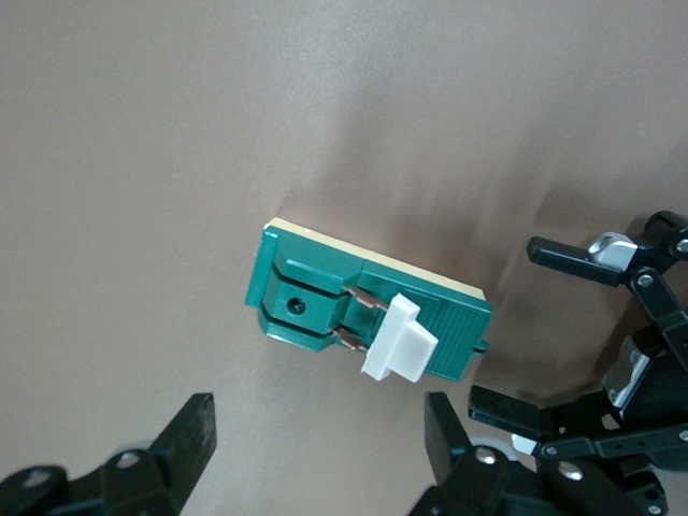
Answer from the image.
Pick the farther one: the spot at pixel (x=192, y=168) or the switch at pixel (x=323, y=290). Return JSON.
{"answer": "spot at pixel (x=192, y=168)"}
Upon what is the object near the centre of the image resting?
It is resting on a smooth, greyish surface.
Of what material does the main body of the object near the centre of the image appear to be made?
It appears to be made of hard plastic.
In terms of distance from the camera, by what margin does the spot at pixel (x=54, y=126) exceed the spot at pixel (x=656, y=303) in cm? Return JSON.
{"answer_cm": 5.9}
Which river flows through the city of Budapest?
The Danube
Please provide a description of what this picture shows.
The picture shows a teal device resembling an electrical knife switch, with a white handle, lying on a plain greyish surface with black mechanical gripper parts along the lower and right edges.
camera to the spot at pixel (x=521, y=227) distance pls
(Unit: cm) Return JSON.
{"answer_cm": 20.8}
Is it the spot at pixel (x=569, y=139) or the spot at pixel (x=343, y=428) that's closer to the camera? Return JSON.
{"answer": "spot at pixel (x=569, y=139)"}
